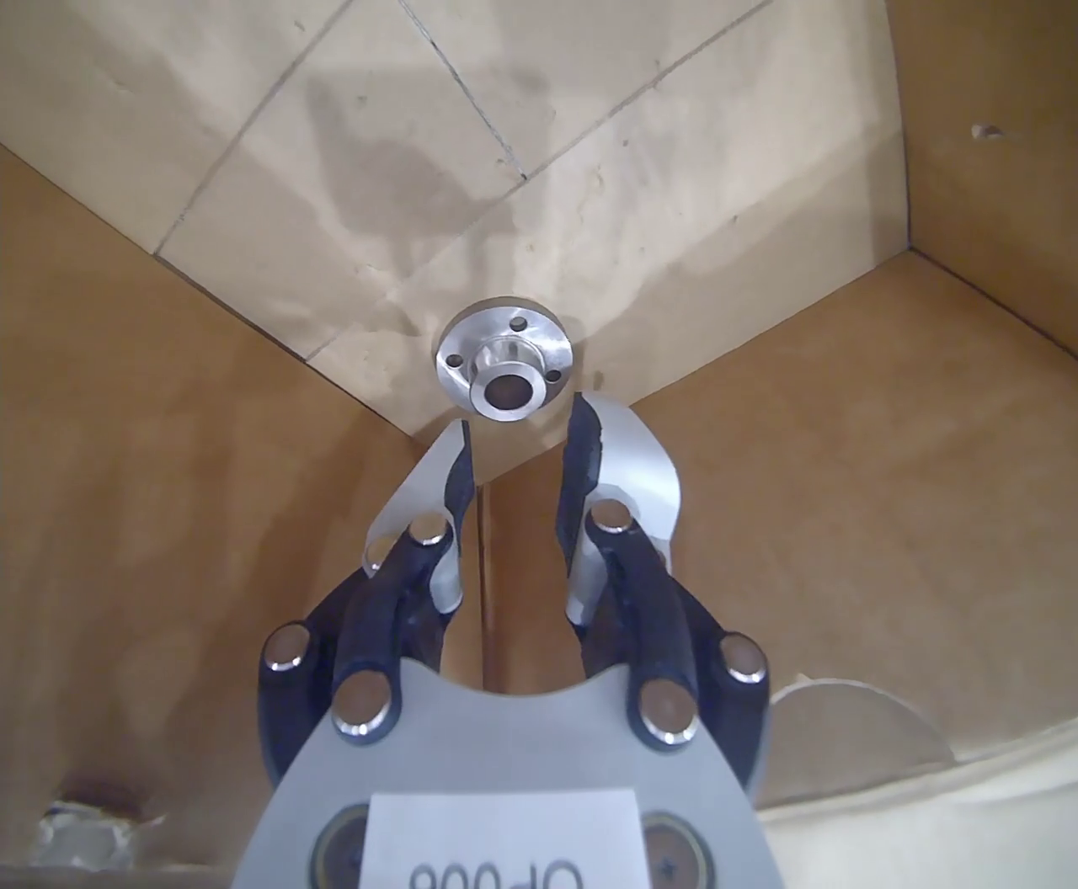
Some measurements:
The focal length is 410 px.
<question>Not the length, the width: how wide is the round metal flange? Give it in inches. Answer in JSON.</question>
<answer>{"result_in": 2.1}</answer>
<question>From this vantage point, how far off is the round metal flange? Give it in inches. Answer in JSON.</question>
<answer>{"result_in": 6.1}</answer>
